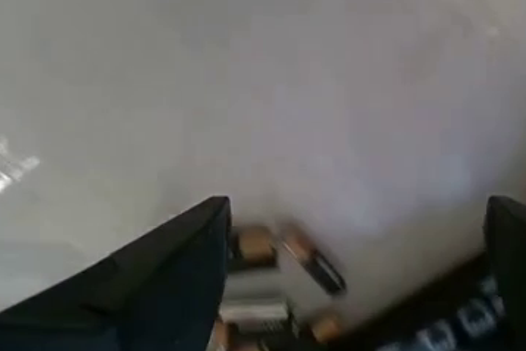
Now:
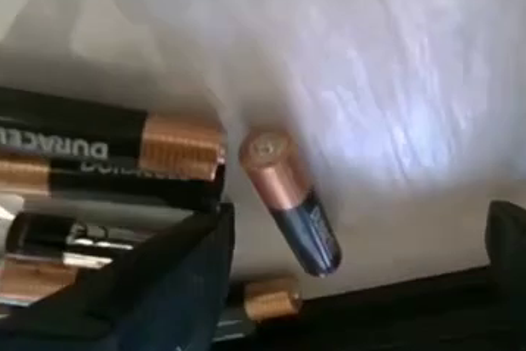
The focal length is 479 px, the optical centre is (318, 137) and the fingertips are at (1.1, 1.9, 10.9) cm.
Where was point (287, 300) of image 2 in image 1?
[330, 322]
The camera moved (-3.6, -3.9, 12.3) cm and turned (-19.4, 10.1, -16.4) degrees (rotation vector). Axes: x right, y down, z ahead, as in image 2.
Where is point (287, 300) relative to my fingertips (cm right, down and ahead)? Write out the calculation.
In image 1: (330, 322)
Lens distortion: small
Corrected for the turn = (330, 322) rotated by (19.4, -10.1, 16.4) degrees = (219, 139)
Shift in y = 139 − 300 = -161 px
Pixels from centre = 139 − 137 = 2 px
Depth = (focal length × move down − pixels from centre × move ahead) / shift = (479 × (-3.9) − 2 × 12.3) / (-161) = (-1868.1 − 24.6) / (-161) = -1892.7 / (-161) = 11.8 cm
Right of the camera = (x − centre x) × depth / focal length = (287 − 318) × 11.8 / 479 = -0.8 cm
Down from the camera = (y − centre y) × depth / focal length = (300 − 137) × 11.8 / 479 = 4.0 cm
Offset = (right, down, depth) − fingertips = (-0.8, 4.0, 11.8) − (1.1, 1.9, 10.9) = (-1.9, 2.1, 0.9) cm
Is that point where the fingertips would close? no
